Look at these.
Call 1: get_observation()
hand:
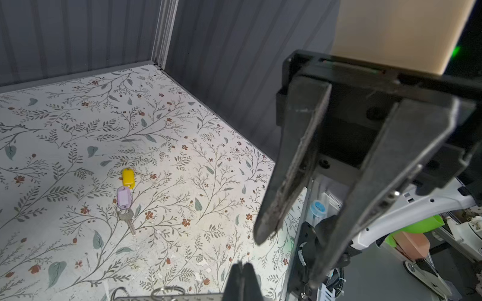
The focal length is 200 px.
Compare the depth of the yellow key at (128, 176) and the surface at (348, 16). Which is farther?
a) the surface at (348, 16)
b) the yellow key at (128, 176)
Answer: b)
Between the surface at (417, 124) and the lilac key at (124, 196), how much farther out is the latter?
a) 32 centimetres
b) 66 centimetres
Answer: a)
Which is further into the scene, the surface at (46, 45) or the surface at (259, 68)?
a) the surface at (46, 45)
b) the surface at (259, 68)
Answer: b)
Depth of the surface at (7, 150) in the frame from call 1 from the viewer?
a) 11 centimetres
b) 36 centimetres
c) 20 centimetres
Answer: b)
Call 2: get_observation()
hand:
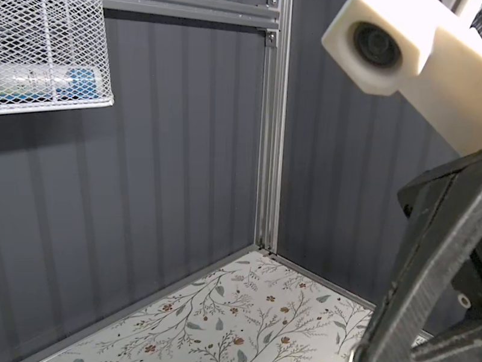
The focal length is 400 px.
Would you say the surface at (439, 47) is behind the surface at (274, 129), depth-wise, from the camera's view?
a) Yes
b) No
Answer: b)
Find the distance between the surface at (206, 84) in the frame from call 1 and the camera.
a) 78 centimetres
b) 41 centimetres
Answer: a)
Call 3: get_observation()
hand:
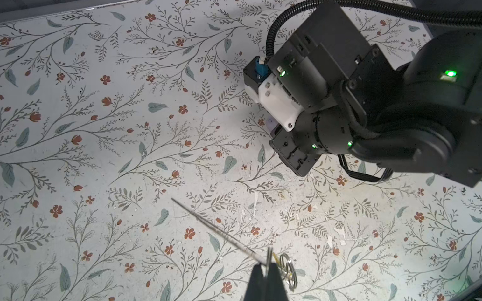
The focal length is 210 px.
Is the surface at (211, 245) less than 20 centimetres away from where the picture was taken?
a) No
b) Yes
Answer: a)
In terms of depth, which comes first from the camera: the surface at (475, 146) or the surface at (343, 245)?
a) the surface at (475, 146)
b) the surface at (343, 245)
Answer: a)
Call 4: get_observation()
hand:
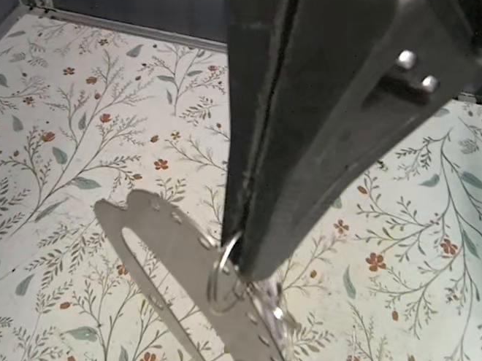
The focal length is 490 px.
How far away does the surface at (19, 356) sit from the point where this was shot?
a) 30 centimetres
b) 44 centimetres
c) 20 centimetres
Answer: b)
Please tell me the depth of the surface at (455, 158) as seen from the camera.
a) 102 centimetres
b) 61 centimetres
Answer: b)
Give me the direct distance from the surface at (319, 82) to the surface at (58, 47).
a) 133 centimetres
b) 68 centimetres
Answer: b)
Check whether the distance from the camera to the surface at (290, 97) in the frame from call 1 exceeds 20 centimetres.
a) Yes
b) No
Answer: b)
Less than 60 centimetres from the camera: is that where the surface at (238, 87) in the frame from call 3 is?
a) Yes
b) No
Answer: a)
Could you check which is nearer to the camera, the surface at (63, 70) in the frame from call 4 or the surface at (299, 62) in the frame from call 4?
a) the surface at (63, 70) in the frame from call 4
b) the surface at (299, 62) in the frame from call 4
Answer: b)
